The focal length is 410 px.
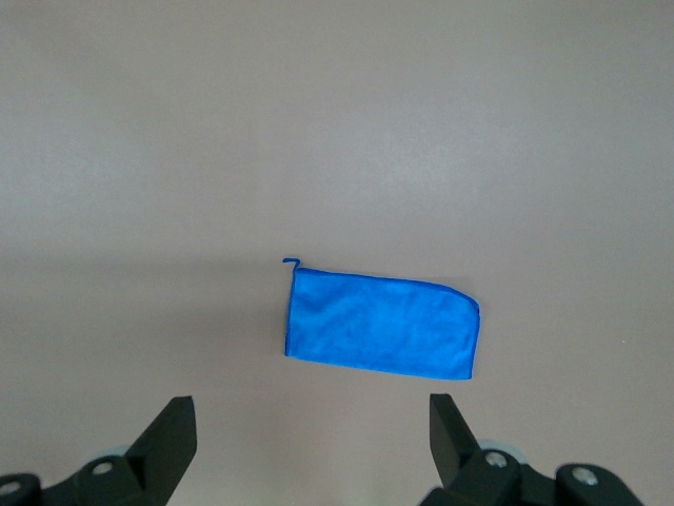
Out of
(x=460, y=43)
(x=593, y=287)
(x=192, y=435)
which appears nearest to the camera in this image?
(x=192, y=435)

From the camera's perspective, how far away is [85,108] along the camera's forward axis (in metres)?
0.609

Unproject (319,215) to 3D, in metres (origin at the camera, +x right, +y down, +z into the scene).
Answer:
(-0.031, -0.060, 0.623)

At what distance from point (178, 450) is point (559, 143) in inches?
25.23

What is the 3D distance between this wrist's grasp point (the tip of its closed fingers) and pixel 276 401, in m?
0.539

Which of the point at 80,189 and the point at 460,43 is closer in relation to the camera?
the point at 460,43

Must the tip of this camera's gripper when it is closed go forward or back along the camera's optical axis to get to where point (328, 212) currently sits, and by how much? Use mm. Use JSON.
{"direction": "forward", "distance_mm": 458}

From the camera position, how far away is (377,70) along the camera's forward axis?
59.2 cm

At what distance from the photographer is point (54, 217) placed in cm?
63.2

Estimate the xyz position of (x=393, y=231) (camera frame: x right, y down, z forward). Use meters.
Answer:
(0.082, -0.036, 0.623)

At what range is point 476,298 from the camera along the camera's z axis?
2.078 ft

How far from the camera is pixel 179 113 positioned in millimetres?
607

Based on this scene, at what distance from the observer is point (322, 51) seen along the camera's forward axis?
0.590 m

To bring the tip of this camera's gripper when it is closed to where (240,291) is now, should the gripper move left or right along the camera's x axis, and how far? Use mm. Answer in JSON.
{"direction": "left", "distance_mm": 145}

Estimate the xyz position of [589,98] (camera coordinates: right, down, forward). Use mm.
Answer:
(364, -228, 589)

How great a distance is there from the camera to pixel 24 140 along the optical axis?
618 millimetres

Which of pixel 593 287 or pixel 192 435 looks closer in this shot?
pixel 192 435

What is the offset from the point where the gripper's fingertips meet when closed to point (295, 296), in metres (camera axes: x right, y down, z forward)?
(-0.058, 0.006, 0.473)

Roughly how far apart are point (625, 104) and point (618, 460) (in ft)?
1.838

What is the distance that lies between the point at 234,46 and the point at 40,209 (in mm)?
393

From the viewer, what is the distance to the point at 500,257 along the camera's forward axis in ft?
2.046

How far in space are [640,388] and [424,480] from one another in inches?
14.82

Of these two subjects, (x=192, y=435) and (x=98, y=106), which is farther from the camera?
(x=98, y=106)

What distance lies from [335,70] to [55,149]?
1.455 ft

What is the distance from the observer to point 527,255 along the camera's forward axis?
622 mm

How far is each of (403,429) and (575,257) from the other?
1.257 feet

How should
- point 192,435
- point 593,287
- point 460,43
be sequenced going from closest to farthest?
point 192,435 → point 460,43 → point 593,287
